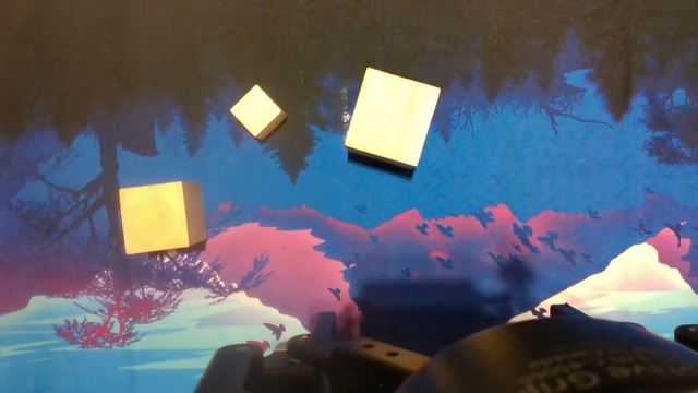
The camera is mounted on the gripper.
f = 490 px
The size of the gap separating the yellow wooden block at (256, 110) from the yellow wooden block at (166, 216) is 6 centimeters.
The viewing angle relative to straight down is 1°.
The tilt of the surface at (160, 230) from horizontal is 1°.
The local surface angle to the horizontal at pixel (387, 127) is 5°.
